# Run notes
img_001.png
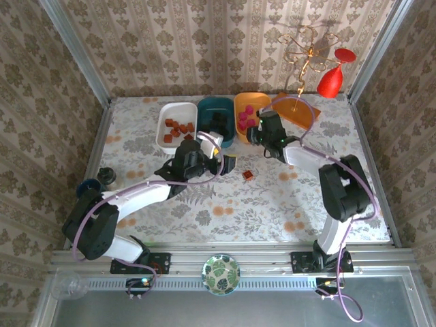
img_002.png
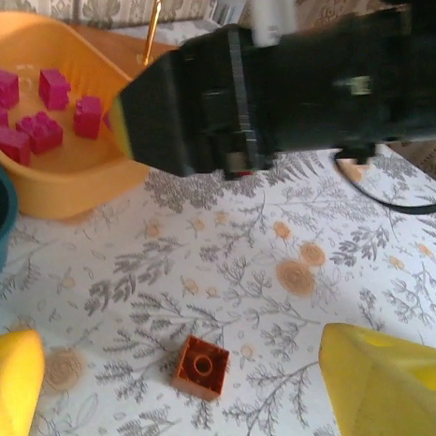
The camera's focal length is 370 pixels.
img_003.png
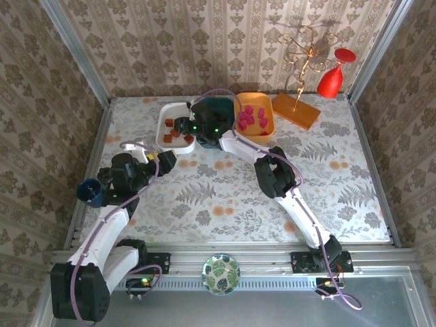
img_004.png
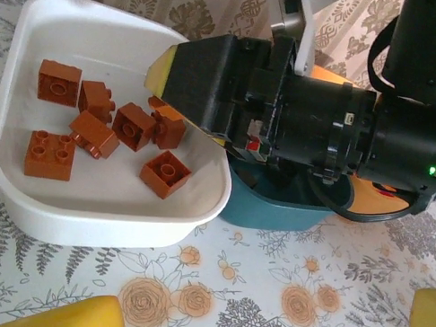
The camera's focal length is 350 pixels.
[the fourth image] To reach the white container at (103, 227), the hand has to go left.
